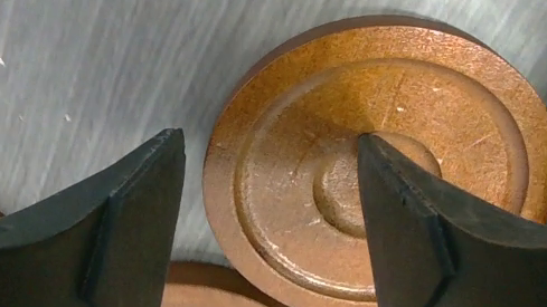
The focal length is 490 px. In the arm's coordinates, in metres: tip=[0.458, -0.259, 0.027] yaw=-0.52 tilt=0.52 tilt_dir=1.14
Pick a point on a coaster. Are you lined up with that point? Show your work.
Coaster: pixel (430, 93)
Going straight down, the gripper lands at: (269, 141)
Gap right in the image: about 0.046 m
Gap up in the image: about 0.018 m
Image right, in the arm's axes = (cos(yaw), sin(yaw)) = (cos(-0.52), sin(-0.52)) = (0.868, -0.497)
Image up, in the arm's axes = (-sin(yaw), cos(yaw)) = (0.497, 0.868)
Move = gap right * image right + gap up * image up = 0.046 * (0.868, -0.497) + 0.018 * (0.497, 0.868) = (0.049, -0.007) m
Goal = tip + move = (0.458, -0.259) + (0.049, -0.007) = (0.507, -0.266) m
Length of the move = sqrt(0.049^2 + (-0.007)^2) = 0.049 m
Lined up (within 0.02 m)? 0.049 >= 0.02, so no
